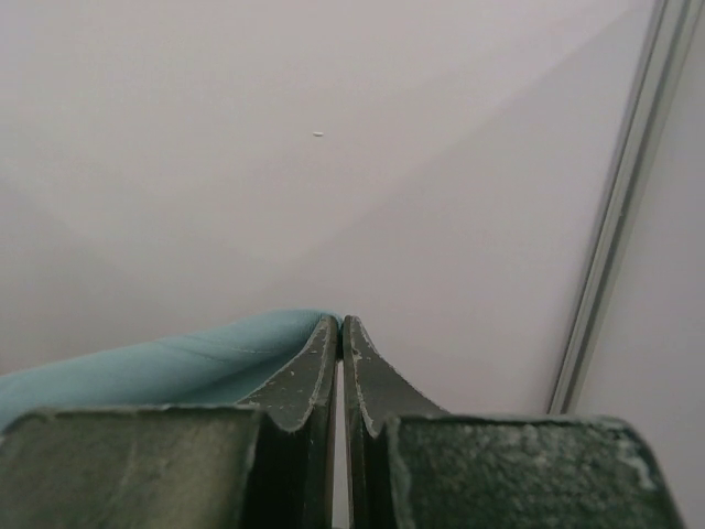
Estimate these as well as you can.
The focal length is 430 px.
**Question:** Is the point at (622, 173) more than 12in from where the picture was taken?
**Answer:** yep

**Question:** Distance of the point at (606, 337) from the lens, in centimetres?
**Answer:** ~59.2cm

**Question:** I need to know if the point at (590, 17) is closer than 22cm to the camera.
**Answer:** nope

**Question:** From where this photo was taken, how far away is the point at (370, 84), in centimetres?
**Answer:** ~53.1cm

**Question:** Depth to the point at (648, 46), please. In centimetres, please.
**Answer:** ~47.8cm

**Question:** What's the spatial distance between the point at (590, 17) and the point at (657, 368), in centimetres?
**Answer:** ~46.6cm

